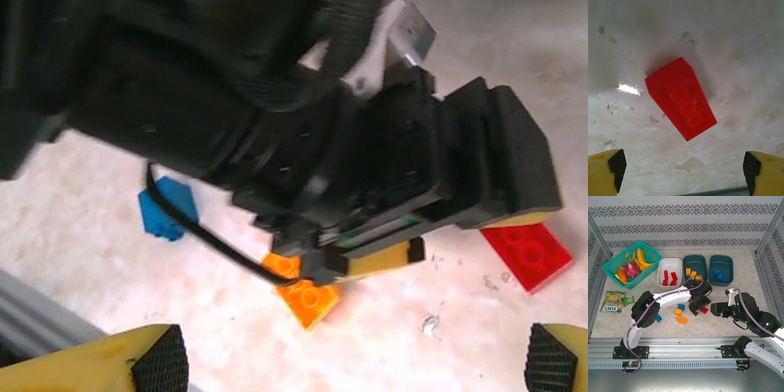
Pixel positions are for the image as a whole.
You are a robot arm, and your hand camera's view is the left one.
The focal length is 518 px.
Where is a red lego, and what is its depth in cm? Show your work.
Location: (528, 254)
Endpoints: (505, 264), (547, 231)
Apparent size = √((547 - 505)² + (264 - 231)²) = 53 px
Actual size ≈ 3.1 cm
Distance = focal length · actual size / apparent size = 518 · 3.1 / 53 = 30.3 cm
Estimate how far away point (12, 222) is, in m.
0.555
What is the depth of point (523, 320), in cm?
30.4
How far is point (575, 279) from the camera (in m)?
0.300
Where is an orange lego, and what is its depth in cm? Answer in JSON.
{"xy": [309, 296], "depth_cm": 34.7}
